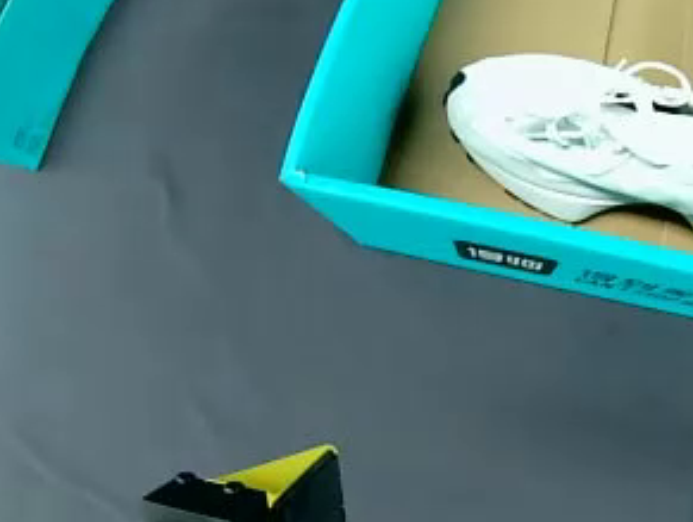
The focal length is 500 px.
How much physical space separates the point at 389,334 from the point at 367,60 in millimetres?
183

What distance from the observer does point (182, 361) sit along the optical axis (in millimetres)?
397

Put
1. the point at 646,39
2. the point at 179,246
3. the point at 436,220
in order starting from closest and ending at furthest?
the point at 436,220 → the point at 646,39 → the point at 179,246

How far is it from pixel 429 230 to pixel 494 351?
125 millimetres

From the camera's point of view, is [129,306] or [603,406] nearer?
[603,406]

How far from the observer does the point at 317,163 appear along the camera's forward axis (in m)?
0.254

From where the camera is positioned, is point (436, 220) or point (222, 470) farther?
point (222, 470)

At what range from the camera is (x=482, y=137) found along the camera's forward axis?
293 millimetres

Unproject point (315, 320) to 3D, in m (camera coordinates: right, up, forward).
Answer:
(-0.024, -0.043, 0.366)

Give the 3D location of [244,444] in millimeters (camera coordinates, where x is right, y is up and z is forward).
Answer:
(-88, -138, 371)

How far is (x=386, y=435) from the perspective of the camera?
1.112 feet

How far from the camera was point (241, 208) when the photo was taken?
39.9 cm

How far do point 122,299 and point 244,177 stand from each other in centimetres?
15.8

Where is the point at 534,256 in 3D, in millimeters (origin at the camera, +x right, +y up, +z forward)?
(94, 3, 238)

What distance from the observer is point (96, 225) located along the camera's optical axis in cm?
45.0

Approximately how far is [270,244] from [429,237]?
15.9cm

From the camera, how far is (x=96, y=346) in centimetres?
43.0

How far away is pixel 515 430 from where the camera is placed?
0.313 meters

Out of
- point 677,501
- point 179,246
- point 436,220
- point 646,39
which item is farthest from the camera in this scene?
point 179,246

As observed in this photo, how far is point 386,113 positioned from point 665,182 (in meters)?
0.192

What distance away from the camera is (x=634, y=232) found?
302mm

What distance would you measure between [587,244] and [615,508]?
8.69 inches

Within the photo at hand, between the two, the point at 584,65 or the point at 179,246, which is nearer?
the point at 584,65
